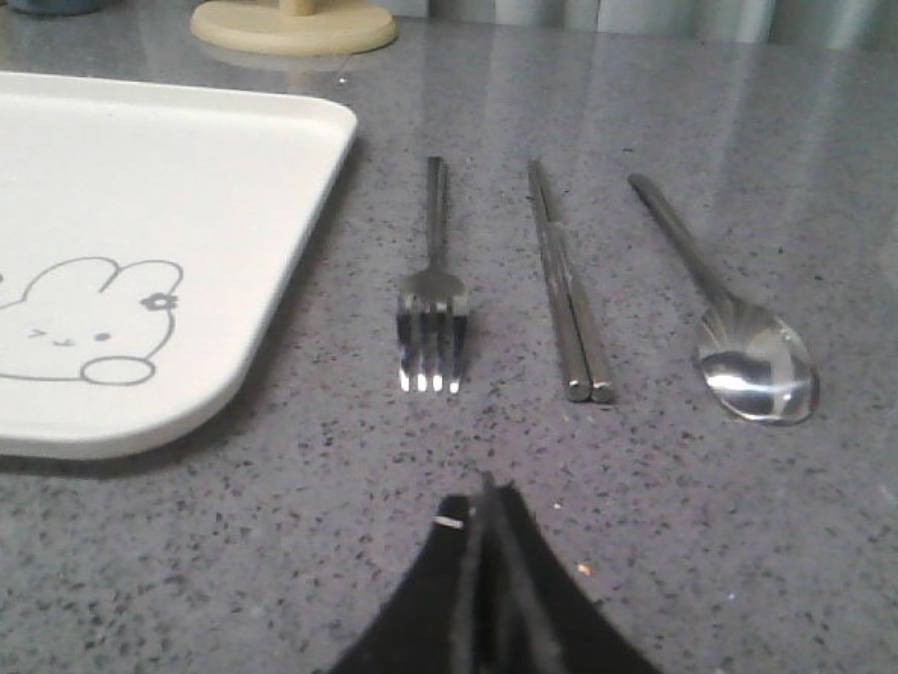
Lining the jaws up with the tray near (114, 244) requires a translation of 13.6cm left and 0.8cm up.
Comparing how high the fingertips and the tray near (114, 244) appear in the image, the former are lower.
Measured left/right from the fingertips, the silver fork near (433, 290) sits 1.6cm left.
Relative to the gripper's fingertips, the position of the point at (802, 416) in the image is higher.
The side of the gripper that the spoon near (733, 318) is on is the right.
